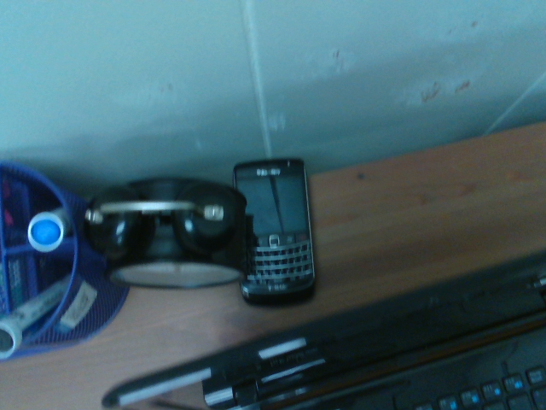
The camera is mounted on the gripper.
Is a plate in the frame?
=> nope
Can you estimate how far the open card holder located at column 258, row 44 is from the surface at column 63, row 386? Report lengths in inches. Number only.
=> not in this picture
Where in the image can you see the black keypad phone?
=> column 275, row 231
